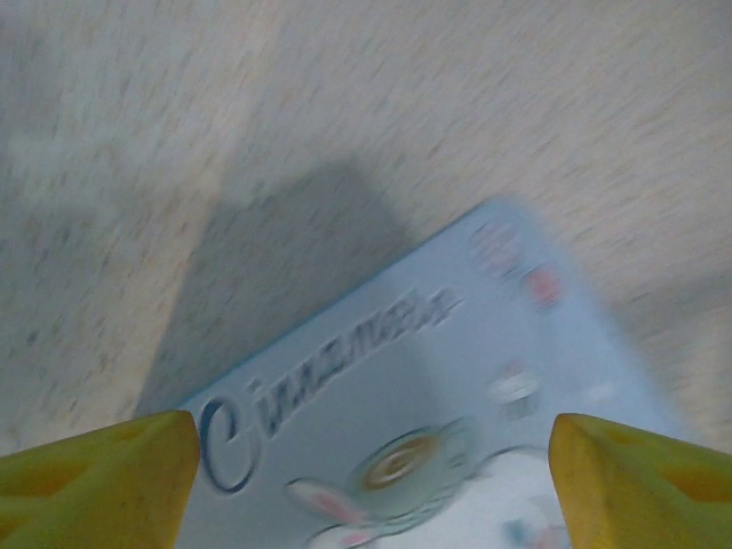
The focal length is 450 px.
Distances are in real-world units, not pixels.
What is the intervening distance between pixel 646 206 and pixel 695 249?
38 millimetres

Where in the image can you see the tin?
(435,389)

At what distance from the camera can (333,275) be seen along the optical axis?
205mm

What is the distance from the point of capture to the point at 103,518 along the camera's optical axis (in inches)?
2.47

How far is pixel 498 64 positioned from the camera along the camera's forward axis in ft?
0.835

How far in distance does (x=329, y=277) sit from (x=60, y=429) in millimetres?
121

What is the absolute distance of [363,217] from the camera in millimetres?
214

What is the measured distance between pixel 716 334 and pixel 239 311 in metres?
0.253

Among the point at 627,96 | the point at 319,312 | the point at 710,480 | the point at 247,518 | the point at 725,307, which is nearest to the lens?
the point at 710,480

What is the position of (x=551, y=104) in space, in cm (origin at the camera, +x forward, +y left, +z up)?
(25.6, -10.8, 9.8)

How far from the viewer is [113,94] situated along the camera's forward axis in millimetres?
203

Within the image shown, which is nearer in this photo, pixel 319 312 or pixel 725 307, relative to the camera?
pixel 319 312

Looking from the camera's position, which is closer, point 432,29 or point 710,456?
point 710,456

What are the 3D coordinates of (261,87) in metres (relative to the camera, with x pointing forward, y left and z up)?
(0.219, 0.052, 0.092)

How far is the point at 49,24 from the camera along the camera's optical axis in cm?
20.4

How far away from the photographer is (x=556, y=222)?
0.779 feet

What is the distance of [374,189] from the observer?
8.63 inches

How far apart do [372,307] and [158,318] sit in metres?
0.091
